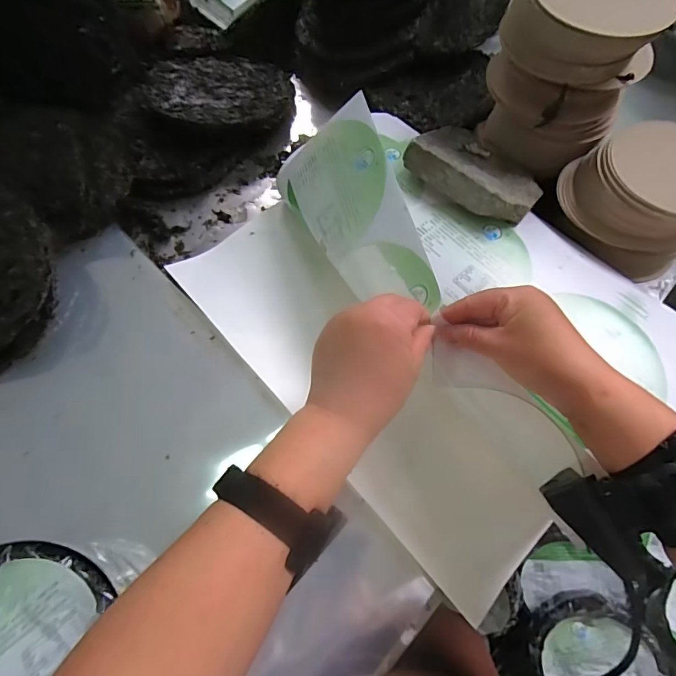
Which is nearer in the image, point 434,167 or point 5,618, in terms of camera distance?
point 5,618

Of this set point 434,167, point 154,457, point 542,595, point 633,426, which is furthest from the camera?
point 542,595

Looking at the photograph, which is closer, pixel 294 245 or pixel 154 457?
pixel 154 457

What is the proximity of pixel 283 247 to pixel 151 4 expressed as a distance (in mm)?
471

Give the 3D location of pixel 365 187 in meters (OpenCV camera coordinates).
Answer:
(0.027, -0.150, 0.429)

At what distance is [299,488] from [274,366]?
0.737ft

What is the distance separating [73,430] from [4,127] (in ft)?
1.217

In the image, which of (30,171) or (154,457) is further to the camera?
(30,171)

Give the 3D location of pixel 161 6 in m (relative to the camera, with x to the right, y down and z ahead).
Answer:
(-0.290, -0.544, 0.703)

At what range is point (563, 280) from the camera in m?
0.455

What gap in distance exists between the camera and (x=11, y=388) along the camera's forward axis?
446mm

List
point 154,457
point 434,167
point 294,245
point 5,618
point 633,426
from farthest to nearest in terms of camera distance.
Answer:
point 294,245, point 434,167, point 154,457, point 5,618, point 633,426

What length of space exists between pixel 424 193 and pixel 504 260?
12.2cm

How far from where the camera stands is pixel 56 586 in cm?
32.1

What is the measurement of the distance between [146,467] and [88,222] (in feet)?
1.002

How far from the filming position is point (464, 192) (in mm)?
471

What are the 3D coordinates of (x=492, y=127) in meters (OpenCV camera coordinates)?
(0.214, -0.293, 0.597)

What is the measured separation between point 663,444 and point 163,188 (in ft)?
1.948

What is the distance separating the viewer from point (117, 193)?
541 millimetres

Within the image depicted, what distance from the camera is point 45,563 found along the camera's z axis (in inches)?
12.79

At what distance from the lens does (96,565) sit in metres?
0.330

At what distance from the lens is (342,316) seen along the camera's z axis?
30.5 centimetres

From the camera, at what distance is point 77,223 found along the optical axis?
50.5cm
